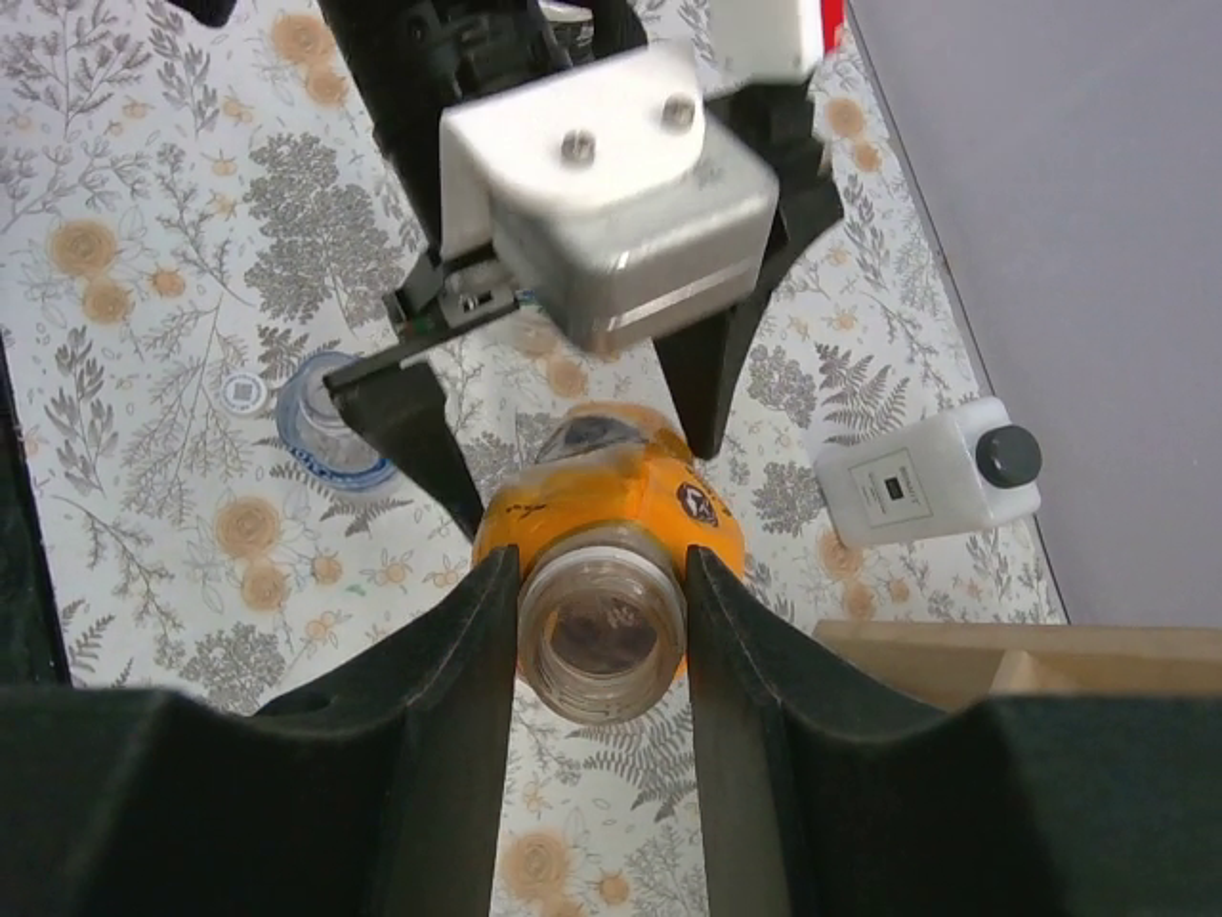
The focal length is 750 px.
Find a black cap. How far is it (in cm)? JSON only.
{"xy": [1009, 455], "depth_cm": 42.4}
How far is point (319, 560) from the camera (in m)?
0.49
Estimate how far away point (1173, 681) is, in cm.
30.2
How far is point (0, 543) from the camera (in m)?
0.45
